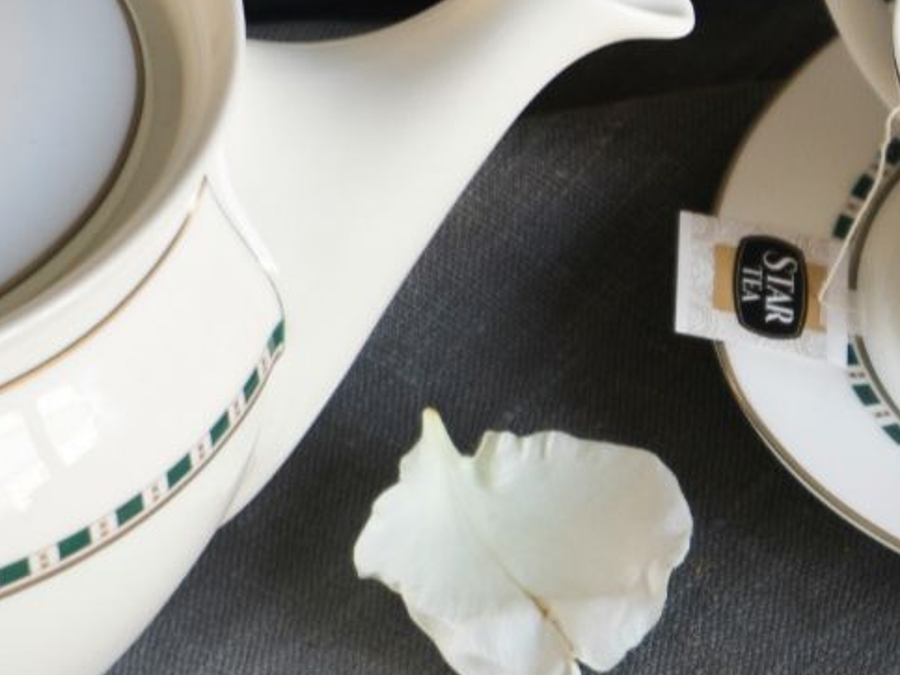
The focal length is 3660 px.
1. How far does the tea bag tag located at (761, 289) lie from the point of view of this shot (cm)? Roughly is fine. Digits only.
61
